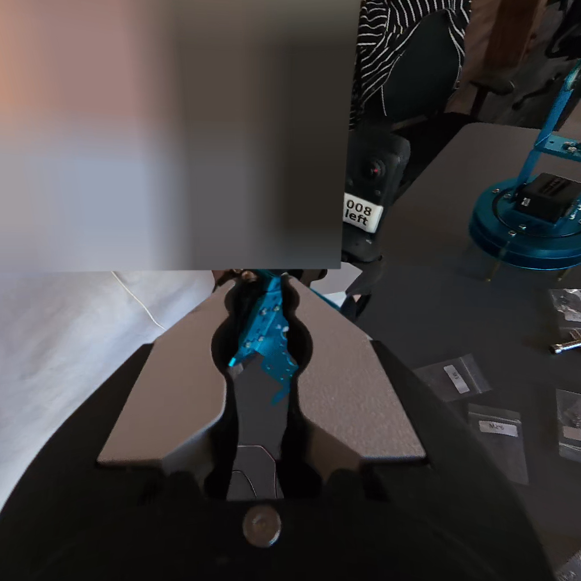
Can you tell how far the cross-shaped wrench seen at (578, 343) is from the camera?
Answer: About 0.332 metres.
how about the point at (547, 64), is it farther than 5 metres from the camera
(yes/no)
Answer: No.
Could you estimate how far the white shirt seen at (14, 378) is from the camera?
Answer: About 0.206 metres.
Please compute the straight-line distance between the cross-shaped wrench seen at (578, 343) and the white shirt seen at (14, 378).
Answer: About 0.495 metres.
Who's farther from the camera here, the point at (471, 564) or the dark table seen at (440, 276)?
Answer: The dark table seen at (440, 276).
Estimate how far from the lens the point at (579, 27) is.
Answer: About 2.120 metres.
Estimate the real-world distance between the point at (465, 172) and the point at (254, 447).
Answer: About 0.521 metres.
